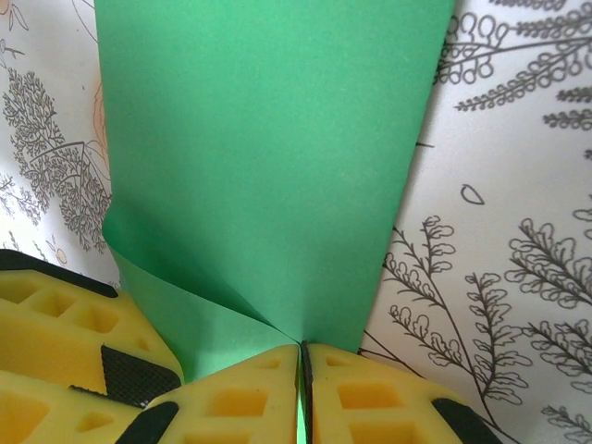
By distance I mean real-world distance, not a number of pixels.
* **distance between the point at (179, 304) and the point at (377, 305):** 2.6 in
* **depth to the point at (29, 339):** 3.6 in
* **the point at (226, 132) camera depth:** 3.4 in
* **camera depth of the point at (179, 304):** 4.5 in
